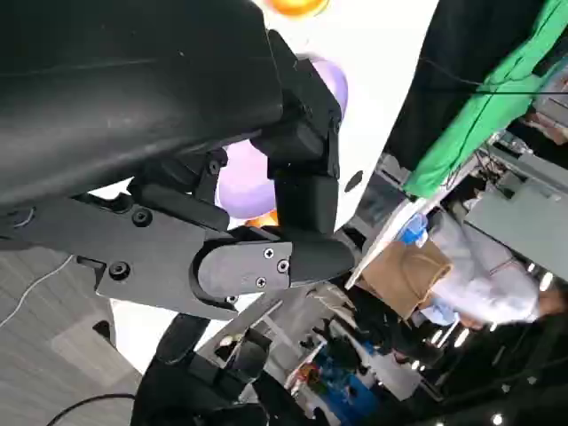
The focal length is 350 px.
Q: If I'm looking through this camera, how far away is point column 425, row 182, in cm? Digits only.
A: 89.6
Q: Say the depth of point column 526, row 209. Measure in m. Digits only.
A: 1.219
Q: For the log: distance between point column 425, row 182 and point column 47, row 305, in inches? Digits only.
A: 57.4
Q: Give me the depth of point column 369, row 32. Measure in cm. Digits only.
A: 40.3
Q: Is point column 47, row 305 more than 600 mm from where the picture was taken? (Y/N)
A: Y
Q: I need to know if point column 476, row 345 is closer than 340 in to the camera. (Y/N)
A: Y
